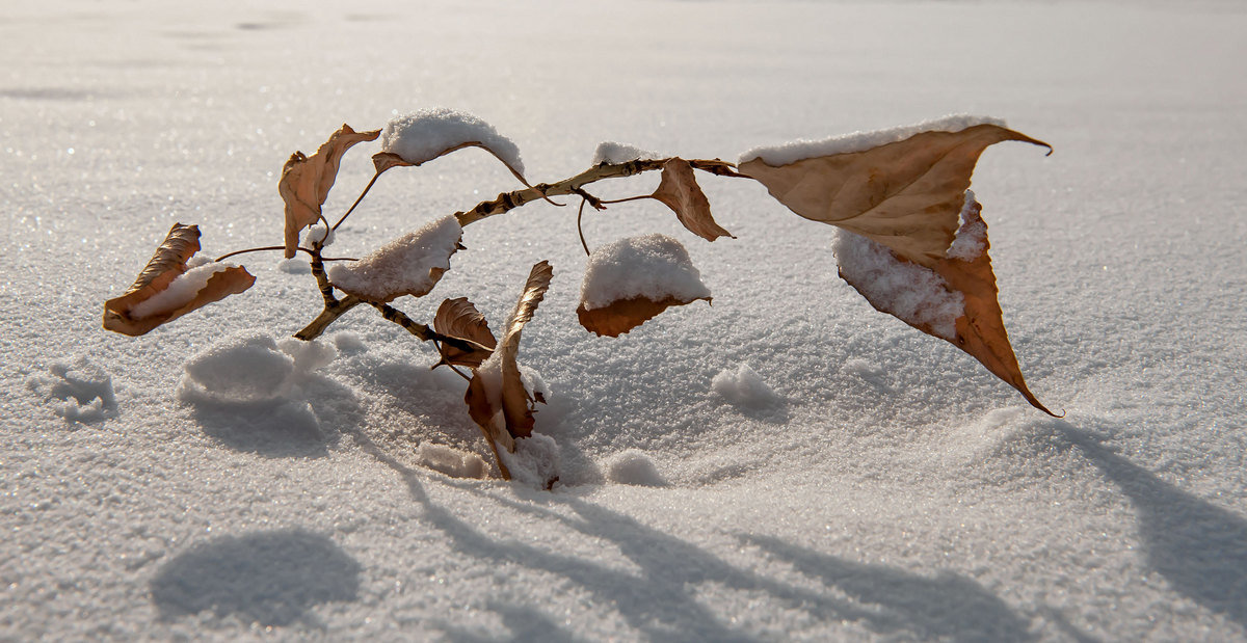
Give the depth of the dry brown leaf near (890, 188) relative to the camera.
Answer:
Around 26.7cm.
